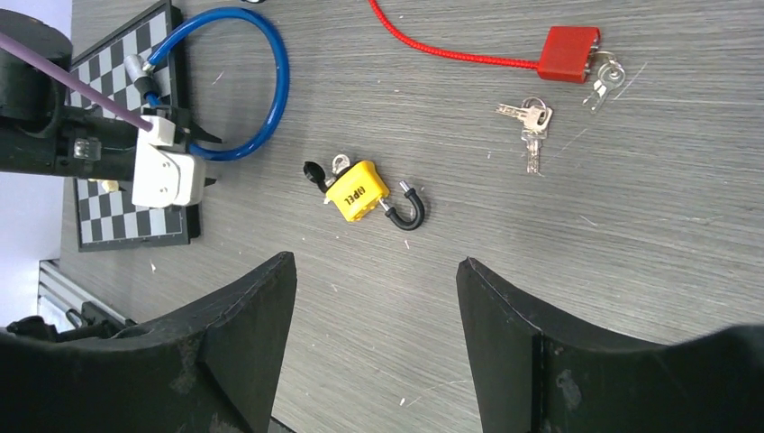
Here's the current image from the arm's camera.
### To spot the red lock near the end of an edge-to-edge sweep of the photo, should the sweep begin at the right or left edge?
left

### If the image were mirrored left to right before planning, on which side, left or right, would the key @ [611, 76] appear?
left

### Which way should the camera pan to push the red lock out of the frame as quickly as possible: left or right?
left

